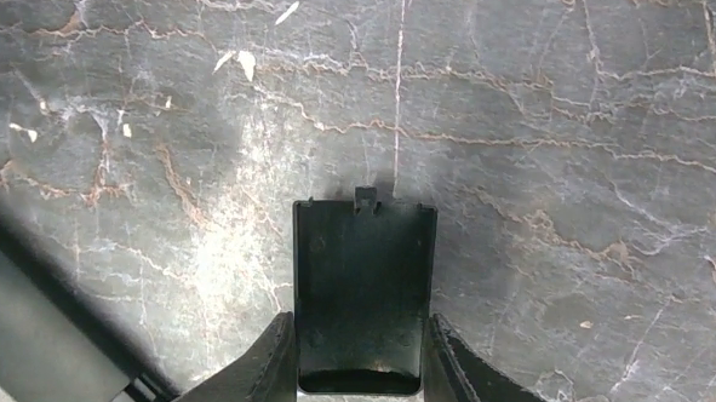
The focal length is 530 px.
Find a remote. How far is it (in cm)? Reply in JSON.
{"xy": [4, 323], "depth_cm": 16.4}
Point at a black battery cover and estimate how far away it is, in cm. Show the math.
Pixel: (364, 289)
Endpoints: (365, 187), (365, 395)
Size in pixels = 395 - 187 = 208 px
Real size ~ 5.9 cm
Distance = focal length * real size / size in pixels = 530 * 5.9 / 208 = 15.0 cm
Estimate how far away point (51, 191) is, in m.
0.163
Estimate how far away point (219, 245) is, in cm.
16.1
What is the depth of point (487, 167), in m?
0.145
